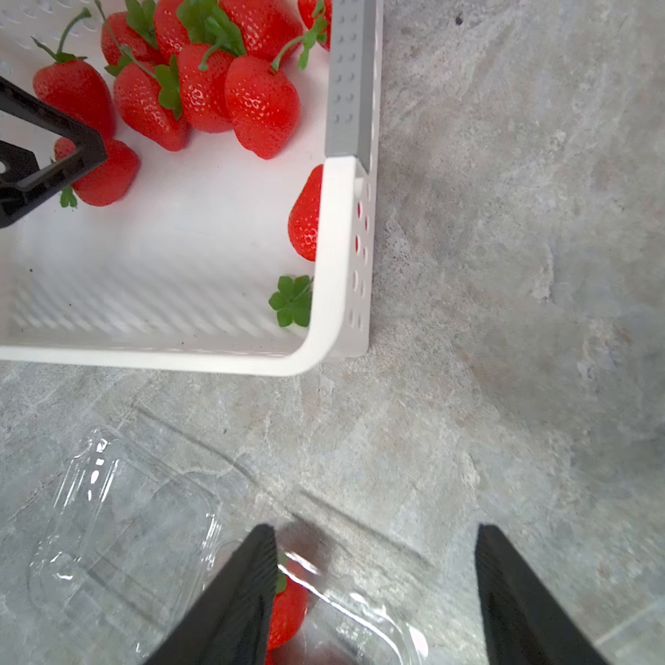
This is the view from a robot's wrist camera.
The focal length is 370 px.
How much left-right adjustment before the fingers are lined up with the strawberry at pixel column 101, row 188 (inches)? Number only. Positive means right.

-6.8

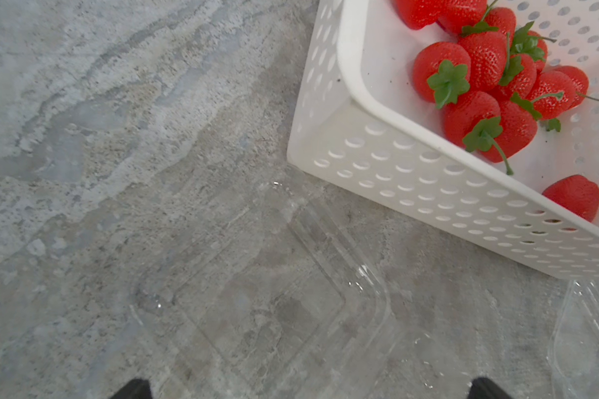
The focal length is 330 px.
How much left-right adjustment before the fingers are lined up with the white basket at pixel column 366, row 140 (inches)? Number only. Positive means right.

+0.9

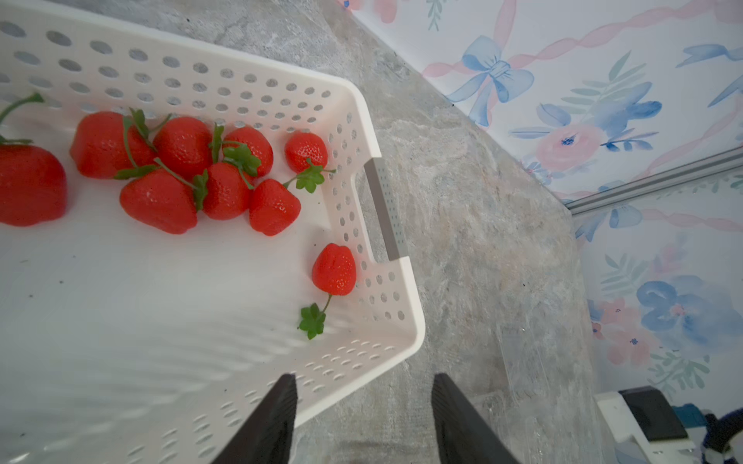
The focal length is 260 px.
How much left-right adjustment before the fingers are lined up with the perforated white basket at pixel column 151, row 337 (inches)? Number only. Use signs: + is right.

-5.6

